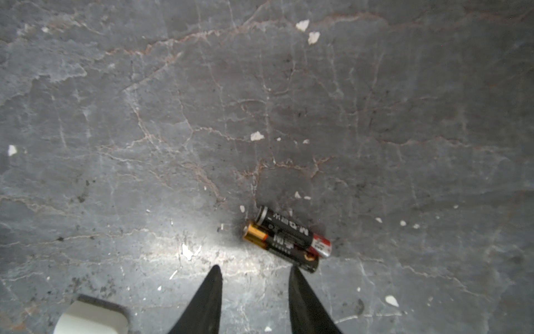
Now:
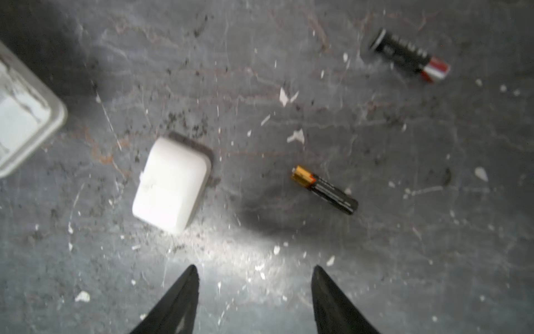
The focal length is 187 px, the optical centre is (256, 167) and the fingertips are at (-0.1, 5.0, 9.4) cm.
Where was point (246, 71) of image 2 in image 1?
[143, 231]
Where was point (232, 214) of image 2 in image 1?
out of view
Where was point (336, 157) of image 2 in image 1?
[251, 301]
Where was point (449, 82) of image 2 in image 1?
[350, 222]
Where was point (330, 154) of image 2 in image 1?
[245, 298]
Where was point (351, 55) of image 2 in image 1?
[248, 206]
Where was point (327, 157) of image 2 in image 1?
[242, 302]
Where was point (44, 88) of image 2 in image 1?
out of view
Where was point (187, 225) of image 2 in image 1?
out of view
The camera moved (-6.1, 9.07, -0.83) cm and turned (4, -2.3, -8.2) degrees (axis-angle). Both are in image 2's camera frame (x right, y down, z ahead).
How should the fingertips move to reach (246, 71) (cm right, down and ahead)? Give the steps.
Same point in image 1: (143, 231)
Lens distortion: small
Without the rotation = (143, 231) rotated by (-4, 2.3, 8.2) degrees = (142, 228)
Disparity in y = 228 − 71 = 157 px
Pixels from centre = 228 − 167 = 61 px
Depth = (focal length × move down − pixels from centre × move ahead) / disparity = (187 × 9.07 − 61 × (-0.83)) / 157 = (1696.09 − (-50.63)) / 157 = 1746.72 / 157 = 11.1 cm
Right of the camera ≈ -0.5 cm
Down from the camera ≈ -5.3 cm
Offset = (right, down, depth) − fingertips = (-0.5, -5.3, 11.1) − (-0.1, 5.0, 9.4) = (-0.4, -10.3, 1.7) cm
Would closing now pinch that exact spot? no
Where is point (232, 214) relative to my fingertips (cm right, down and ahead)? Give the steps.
Same point in image 1: out of view, so can't triangulate
Depth ≈ 12.8 cm
Right of the camera ≈ -1.6 cm
Down from the camera ≈ 3.0 cm
Offset = (right, down, depth) − fingertips = (-1.6, 3.0, 12.8) − (-0.1, 5.0, 9.4) = (-1.5, -2.0, 3.4) cm
Would closing now pinch that exact spot? no
